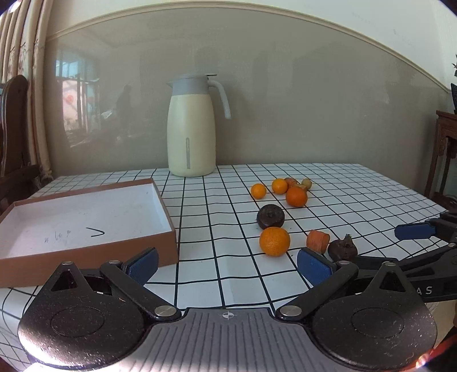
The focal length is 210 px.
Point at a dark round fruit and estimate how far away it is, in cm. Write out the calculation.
Position in the image: (270, 217)
Endpoints: (256, 218), (284, 214)
Size in the image = √((284 - 256)² + (218 - 214)²) = 28 px
True size ≈ 4.5 cm
Distance from the camera = focal length · true size / size in the image = 210 · 4.5 / 28 = 33.8 cm
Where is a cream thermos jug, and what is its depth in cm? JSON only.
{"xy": [191, 129], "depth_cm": 51.1}
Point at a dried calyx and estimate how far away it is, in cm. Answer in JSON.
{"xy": [342, 249], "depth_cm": 23.6}
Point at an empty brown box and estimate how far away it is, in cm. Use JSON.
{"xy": [91, 249], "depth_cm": 19.5}
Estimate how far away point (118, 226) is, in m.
0.32
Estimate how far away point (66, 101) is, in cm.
52.9
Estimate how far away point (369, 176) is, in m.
0.61
